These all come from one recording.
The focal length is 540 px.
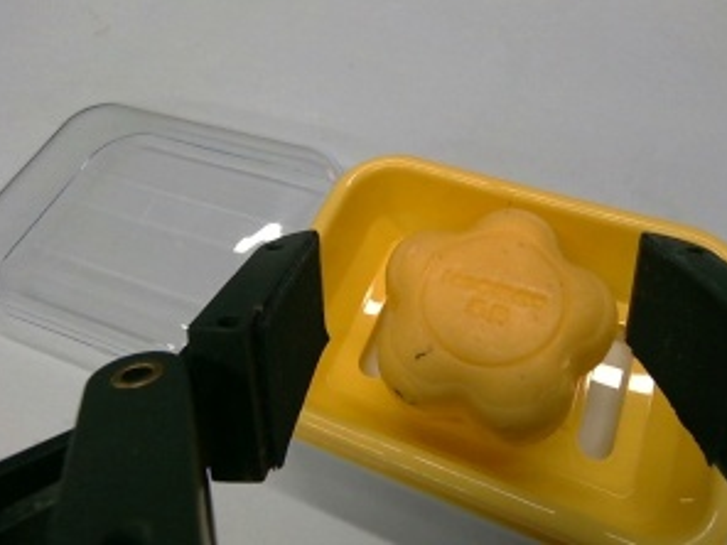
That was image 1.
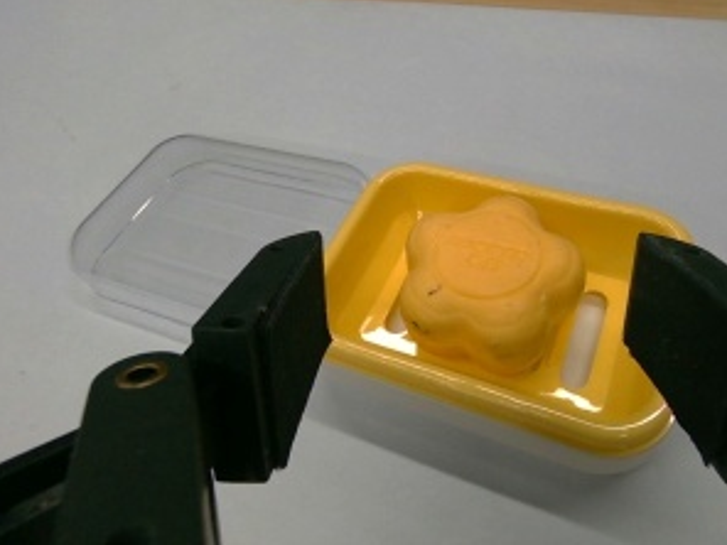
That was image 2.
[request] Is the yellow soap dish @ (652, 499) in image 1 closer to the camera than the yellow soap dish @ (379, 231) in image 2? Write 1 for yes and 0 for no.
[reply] 1
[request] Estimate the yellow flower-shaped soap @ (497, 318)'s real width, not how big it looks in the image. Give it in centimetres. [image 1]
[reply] 6.0
